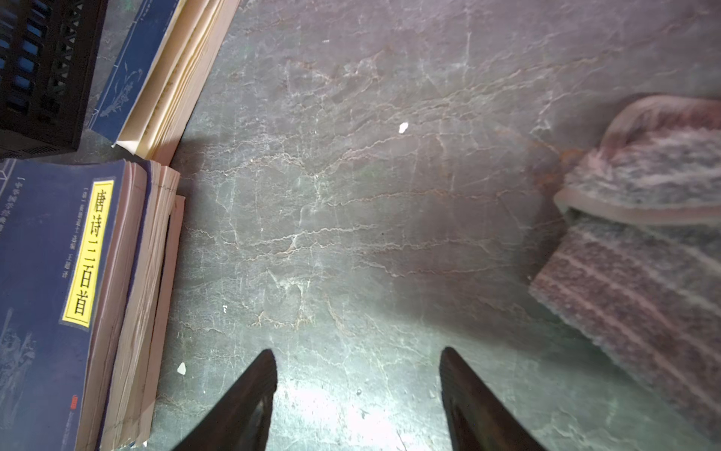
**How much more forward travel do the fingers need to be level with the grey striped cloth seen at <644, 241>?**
0.027 m.

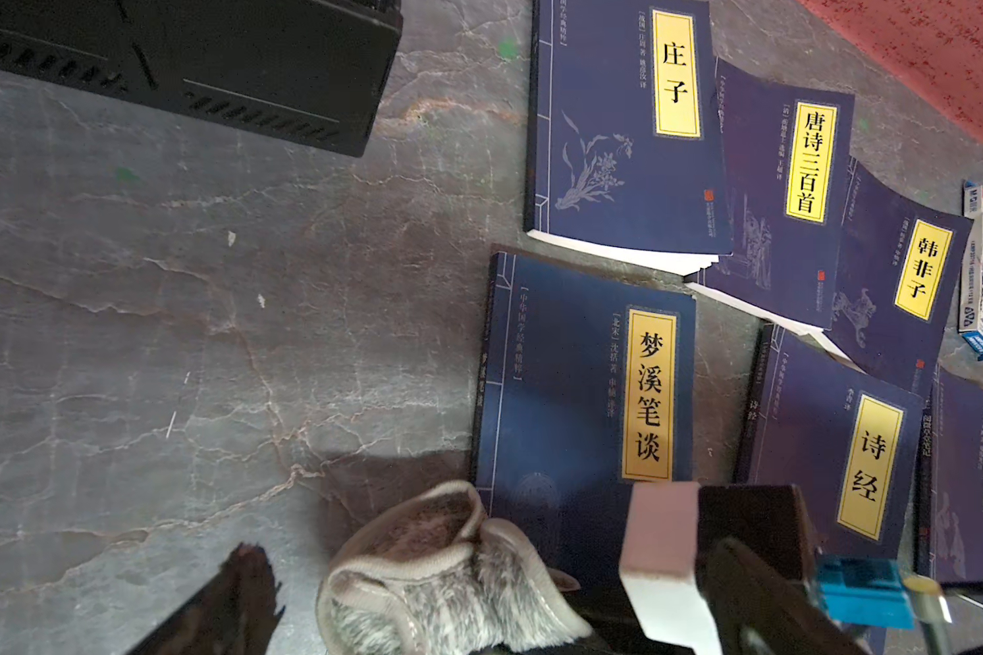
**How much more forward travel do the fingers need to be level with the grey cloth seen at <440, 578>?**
0.048 m.

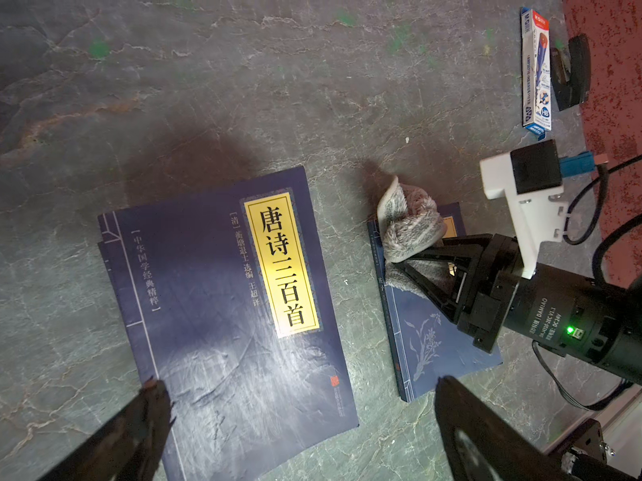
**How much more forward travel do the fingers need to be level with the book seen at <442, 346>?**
0.160 m.

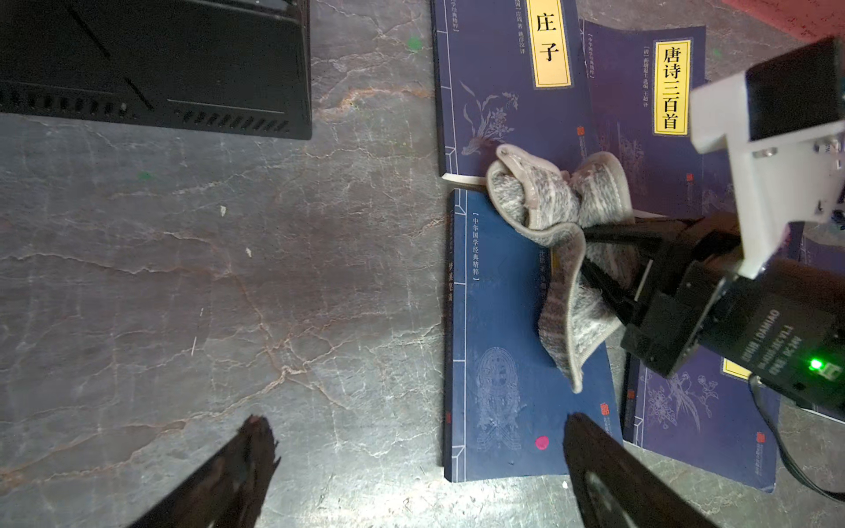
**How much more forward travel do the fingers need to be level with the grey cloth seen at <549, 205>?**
0.148 m.

